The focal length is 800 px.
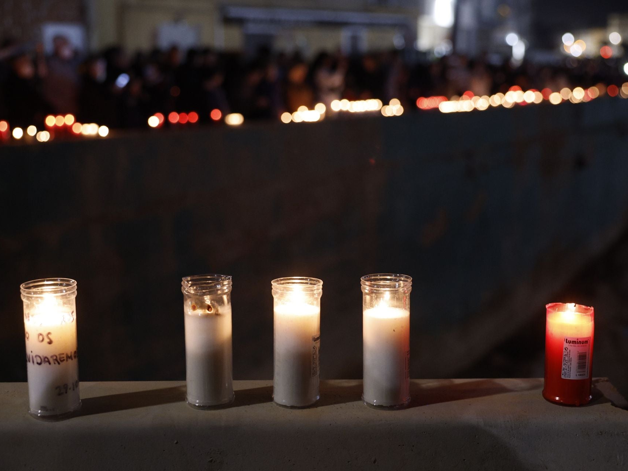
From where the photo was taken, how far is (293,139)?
7.85 meters

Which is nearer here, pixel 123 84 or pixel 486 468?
pixel 486 468

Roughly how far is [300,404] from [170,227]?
4.02 m

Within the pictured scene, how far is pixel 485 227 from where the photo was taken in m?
11.8

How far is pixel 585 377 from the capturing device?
2655mm

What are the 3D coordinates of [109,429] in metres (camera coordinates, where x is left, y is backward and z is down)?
(0.66, -2.58, 0.63)

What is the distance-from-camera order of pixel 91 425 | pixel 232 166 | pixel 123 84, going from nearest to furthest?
pixel 91 425 < pixel 232 166 < pixel 123 84

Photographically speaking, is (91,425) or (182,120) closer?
(91,425)

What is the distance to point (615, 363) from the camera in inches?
514

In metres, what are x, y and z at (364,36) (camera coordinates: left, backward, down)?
(-1.62, -25.34, -6.33)

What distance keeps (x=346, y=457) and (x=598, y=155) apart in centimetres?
1469

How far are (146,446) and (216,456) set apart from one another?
0.23m

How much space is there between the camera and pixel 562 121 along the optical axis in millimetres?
14041

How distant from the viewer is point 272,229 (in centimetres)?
780

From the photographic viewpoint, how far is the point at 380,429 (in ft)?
8.48

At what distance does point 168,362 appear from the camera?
21.8 ft

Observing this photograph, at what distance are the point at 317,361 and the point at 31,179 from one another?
322cm

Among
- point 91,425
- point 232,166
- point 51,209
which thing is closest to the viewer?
point 91,425

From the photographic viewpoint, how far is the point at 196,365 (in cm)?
269

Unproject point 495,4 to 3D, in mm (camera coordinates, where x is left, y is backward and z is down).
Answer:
(-9540, -41809, -12187)

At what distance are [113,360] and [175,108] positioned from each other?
3984 mm

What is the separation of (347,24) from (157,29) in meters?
7.01
